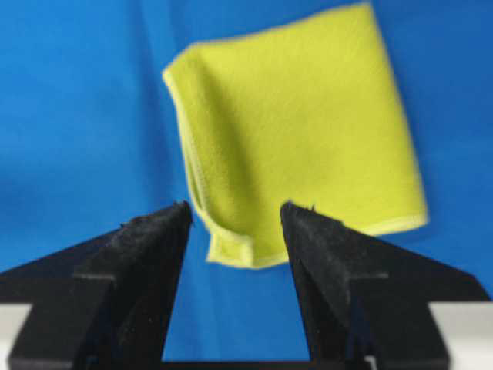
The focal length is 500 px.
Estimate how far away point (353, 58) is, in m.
0.326
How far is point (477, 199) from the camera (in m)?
0.313
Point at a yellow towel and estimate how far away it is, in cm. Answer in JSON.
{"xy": [290, 112], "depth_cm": 32.6}
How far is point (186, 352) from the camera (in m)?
0.316
